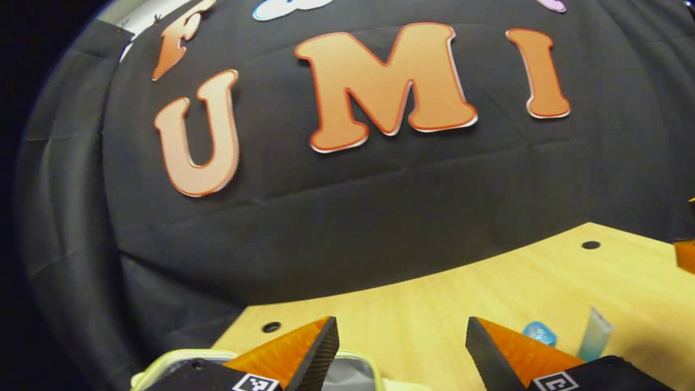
### is pixel [402, 296] further away than 300 mm from cam
yes

### is pixel [464, 93] further away than 1000 mm from cam
no

### is pixel [423, 339] further away than 500 mm from cam
no

### is pixel [557, 91] further away than 1000 mm from cam
no

### is pixel [300, 303] further away than 500 mm from cam
yes

### is pixel [480, 105] further away than 290 mm from cam
yes

### need distance pixel [480, 105] to pixel [557, 91]
(in millimetres) No need to be exact.
around 259 mm

